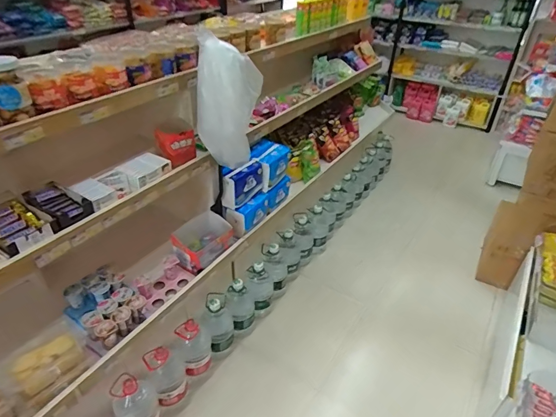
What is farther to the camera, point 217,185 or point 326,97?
point 326,97

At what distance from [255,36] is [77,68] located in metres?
0.880

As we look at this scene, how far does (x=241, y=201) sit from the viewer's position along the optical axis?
1.763m

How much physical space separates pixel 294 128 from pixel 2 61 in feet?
5.678

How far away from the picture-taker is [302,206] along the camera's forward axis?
7.484 feet

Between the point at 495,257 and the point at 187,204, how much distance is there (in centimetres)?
174.5

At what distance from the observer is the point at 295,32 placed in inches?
90.43

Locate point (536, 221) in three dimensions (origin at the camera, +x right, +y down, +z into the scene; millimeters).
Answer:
(1321, 67, 1972)

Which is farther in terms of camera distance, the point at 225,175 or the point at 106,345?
the point at 225,175

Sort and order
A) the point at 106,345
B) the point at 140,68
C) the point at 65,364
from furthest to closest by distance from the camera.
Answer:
the point at 140,68
the point at 106,345
the point at 65,364

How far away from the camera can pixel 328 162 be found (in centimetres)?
248.0

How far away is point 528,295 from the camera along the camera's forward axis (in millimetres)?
1661

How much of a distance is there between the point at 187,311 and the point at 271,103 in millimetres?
1150

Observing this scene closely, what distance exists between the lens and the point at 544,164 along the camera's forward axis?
1.833 metres

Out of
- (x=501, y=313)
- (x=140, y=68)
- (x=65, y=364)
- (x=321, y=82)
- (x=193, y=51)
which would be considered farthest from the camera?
(x=321, y=82)

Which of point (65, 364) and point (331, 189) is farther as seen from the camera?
point (331, 189)

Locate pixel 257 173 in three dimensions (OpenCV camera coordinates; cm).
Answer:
(-9.5, -16.3, 178.4)

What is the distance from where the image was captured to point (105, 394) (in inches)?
53.71

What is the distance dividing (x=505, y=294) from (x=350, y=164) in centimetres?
122.0

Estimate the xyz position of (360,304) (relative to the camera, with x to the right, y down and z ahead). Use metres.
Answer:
(0.504, 0.589, 2.375)

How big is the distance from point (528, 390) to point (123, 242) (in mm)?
1630

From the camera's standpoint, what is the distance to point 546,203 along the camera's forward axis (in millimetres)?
1901

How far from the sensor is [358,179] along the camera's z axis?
9.201 feet
